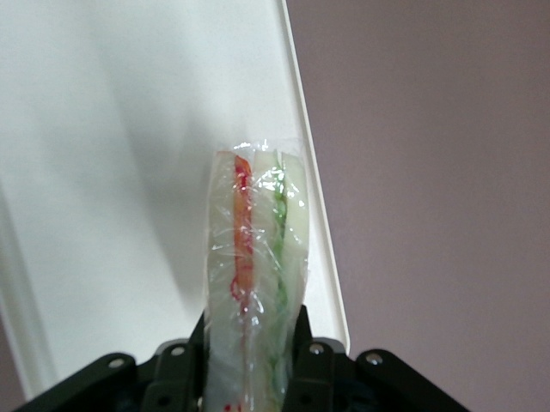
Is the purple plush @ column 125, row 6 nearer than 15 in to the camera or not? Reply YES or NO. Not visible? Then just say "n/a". n/a
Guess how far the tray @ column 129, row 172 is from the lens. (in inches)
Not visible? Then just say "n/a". 10.5 in
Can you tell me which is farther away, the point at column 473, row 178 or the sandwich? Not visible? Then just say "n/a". the point at column 473, row 178
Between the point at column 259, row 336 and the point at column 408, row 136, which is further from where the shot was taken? the point at column 408, row 136
